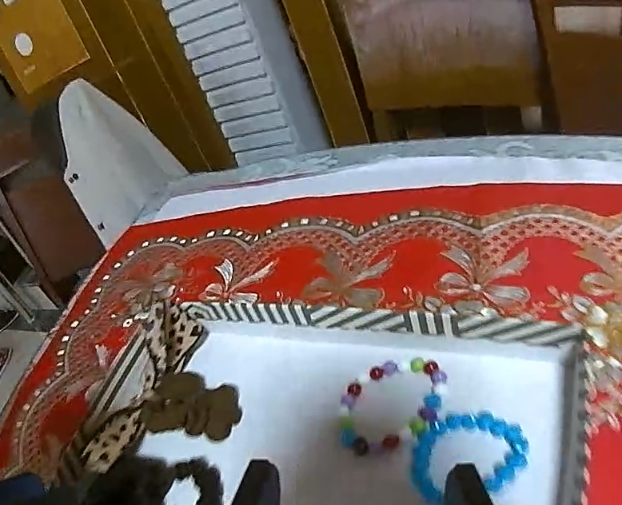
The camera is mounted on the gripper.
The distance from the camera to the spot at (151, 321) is 14.0 inches.
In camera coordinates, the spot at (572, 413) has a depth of 9.0 inches.
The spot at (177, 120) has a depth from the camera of 45.7 inches.
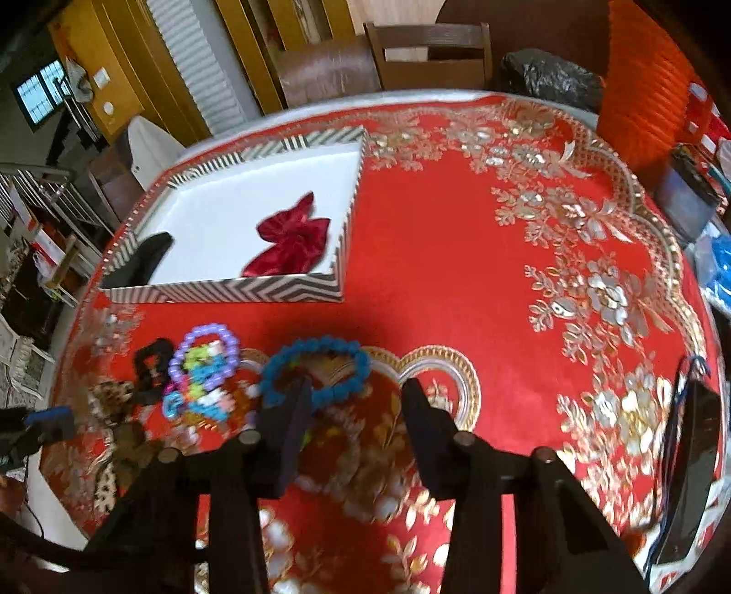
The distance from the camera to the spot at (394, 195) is 10.1 inches.
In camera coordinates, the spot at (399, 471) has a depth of 5.6 inches.
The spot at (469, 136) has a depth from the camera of 11.8 inches.
